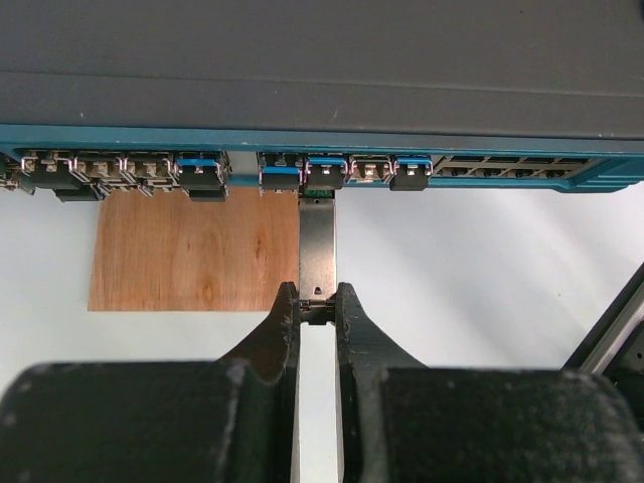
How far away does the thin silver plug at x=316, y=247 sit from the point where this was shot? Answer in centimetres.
13.7 cm.
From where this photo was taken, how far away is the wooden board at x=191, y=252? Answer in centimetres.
39.9 cm.
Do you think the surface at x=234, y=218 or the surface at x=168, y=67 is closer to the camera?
The surface at x=168, y=67.
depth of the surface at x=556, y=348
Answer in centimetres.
45.3 cm.
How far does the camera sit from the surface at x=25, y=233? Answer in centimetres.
38.4 cm.
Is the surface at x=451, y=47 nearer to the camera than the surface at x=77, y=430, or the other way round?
The surface at x=77, y=430.
